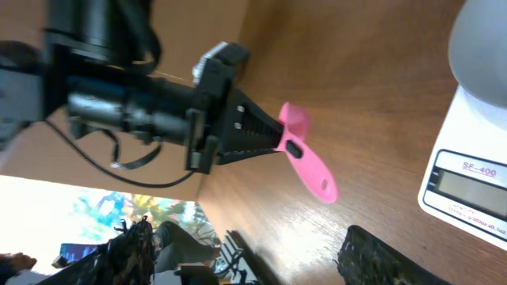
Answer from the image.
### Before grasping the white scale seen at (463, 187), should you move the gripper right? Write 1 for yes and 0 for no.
1

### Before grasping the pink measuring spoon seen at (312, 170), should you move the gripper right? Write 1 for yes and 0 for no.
1

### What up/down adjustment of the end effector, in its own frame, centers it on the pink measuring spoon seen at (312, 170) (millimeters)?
down 21 mm

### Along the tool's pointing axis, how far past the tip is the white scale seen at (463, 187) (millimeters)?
about 112 mm

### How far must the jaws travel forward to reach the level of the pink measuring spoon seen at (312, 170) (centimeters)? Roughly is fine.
about 8 cm

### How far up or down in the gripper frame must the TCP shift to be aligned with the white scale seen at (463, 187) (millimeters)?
down 55 mm

